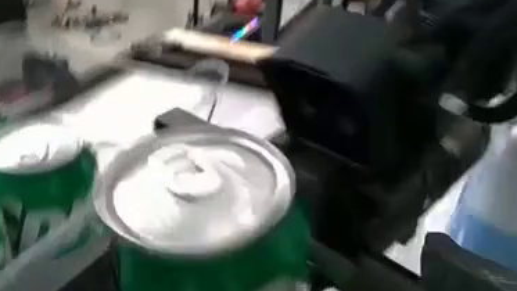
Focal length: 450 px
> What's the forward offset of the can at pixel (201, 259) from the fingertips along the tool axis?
0.006 metres.
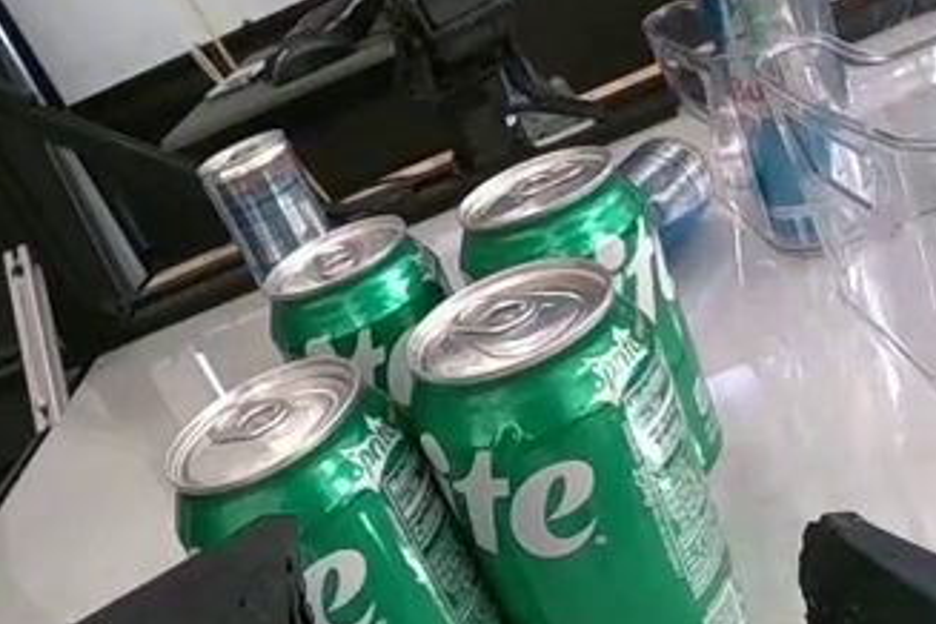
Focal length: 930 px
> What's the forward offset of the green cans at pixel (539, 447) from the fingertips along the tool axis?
0.096 metres.
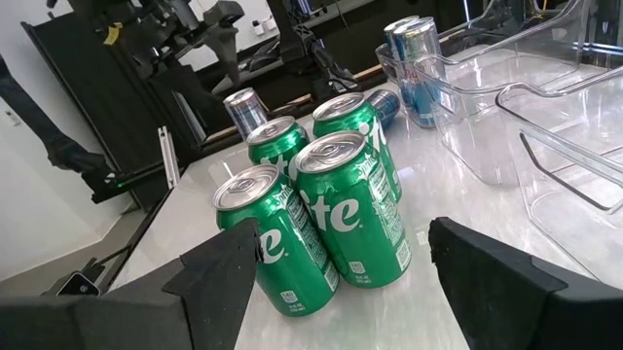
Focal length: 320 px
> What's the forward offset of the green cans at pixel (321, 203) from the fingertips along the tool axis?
0.100 metres.
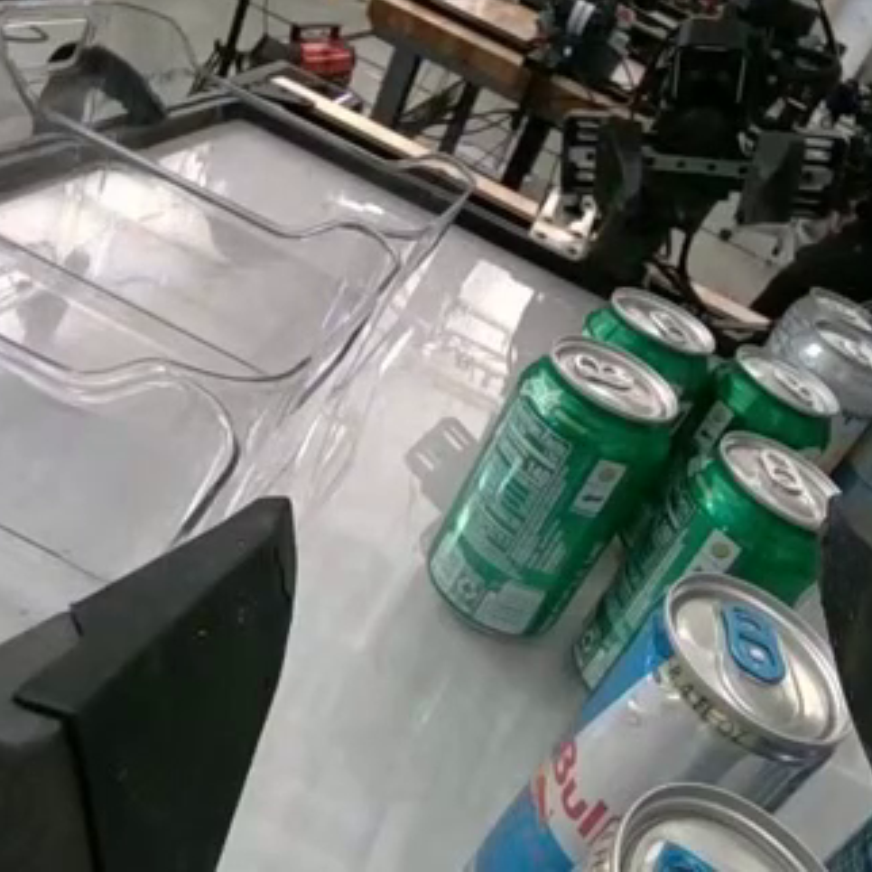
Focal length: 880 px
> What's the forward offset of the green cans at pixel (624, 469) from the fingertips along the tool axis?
0.201 metres.
